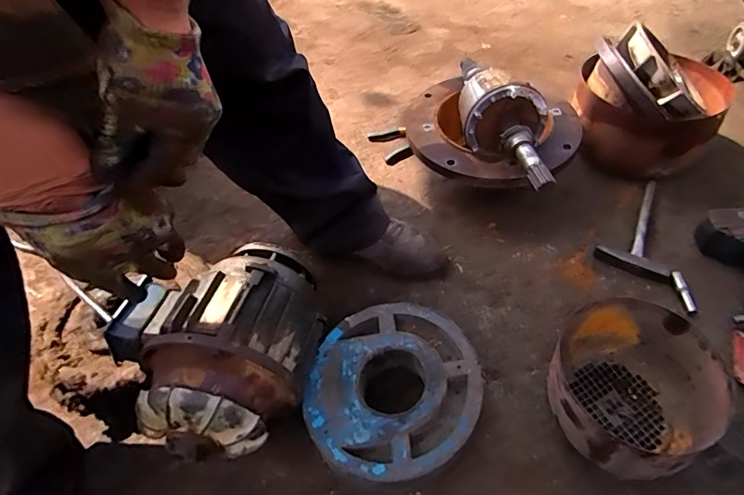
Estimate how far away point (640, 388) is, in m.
0.539
